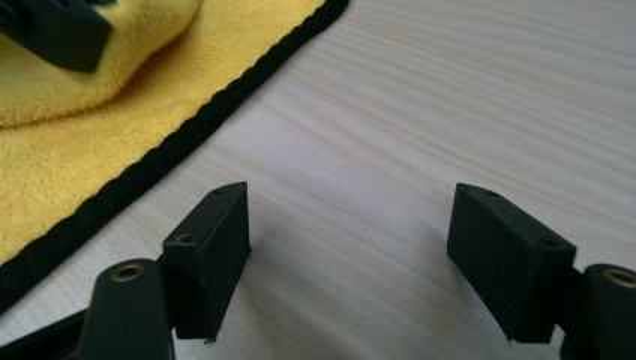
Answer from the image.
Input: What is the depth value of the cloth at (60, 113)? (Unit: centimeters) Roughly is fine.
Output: 13
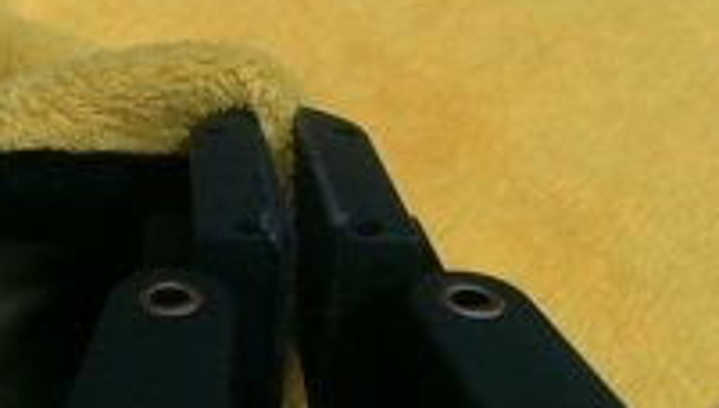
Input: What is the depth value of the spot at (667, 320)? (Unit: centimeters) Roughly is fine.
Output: 20
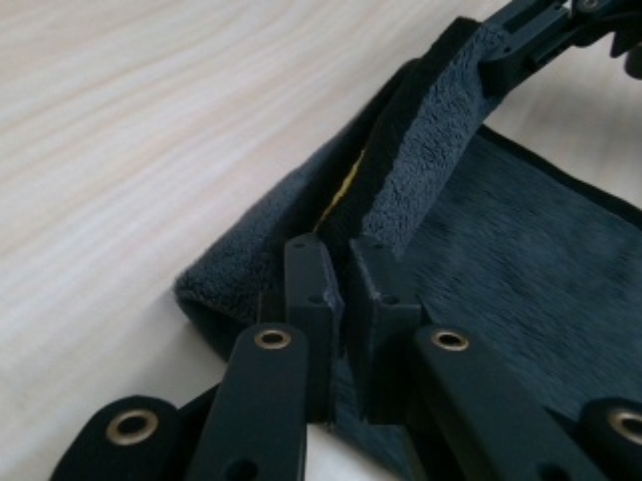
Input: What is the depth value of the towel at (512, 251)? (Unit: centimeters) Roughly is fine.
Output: 22
